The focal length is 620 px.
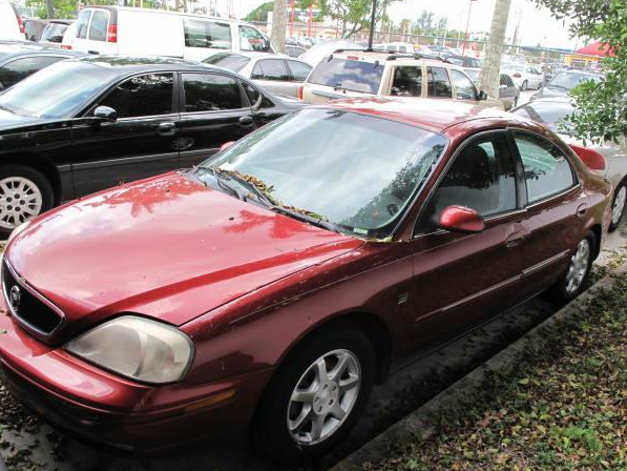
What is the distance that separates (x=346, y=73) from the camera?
33.0ft

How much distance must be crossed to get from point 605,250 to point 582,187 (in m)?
2.49

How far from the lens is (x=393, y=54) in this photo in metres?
9.85

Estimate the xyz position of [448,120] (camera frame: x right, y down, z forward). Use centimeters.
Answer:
(80, -68, 369)

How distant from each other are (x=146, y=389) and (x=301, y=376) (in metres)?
0.69

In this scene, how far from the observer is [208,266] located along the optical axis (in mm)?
2619

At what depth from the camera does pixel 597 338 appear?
4.34 m

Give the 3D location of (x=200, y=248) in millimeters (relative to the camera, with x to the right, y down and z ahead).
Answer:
(-503, 58, 2766)

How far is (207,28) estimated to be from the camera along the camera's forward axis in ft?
50.9

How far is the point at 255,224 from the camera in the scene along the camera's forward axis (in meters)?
3.04

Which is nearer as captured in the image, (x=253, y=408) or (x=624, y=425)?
(x=253, y=408)

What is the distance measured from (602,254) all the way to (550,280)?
2.44 metres

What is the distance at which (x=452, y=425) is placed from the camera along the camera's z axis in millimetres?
3217

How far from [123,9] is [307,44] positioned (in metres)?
27.7

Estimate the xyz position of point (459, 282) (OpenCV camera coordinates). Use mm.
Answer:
(804, 257, 3431)

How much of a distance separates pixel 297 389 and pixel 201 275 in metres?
0.66

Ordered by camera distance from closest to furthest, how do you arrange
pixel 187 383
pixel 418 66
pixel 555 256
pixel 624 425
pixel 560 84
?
pixel 187 383 < pixel 624 425 < pixel 555 256 < pixel 418 66 < pixel 560 84

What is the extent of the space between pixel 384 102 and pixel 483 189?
0.94 meters

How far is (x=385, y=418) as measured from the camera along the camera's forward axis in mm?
3450

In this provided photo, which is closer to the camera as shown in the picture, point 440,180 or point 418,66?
point 440,180

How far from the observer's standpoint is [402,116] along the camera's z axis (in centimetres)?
373

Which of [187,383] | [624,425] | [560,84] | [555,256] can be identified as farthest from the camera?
[560,84]

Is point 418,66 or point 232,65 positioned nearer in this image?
point 418,66
